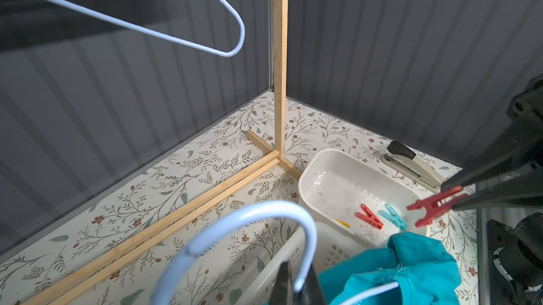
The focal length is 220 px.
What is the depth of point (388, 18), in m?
0.567
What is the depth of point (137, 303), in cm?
33.1
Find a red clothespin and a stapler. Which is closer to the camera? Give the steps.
Red clothespin: pixel (432, 204), depth ≈ 20.1 cm
Stapler: pixel (400, 158), depth ≈ 55.5 cm
Comparison: 20.1 < 55.5
Closer: red clothespin
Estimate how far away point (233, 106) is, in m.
0.753
